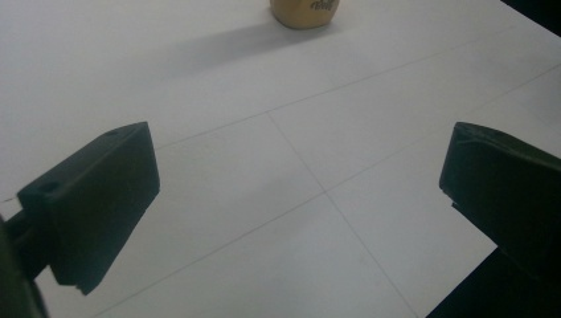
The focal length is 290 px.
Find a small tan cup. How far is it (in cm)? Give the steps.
Position in the image: (301, 13)
Opposite edges: (273, 14), (334, 14)
Size in the image = 334 - 273 = 61 px
True size ≈ 7.5 cm
Depth = focal length · true size / size in the image = 290 · 7.5 / 61 = 35.7 cm
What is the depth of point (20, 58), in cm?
24.8
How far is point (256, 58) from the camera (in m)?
0.31
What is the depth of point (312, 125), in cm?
27.0
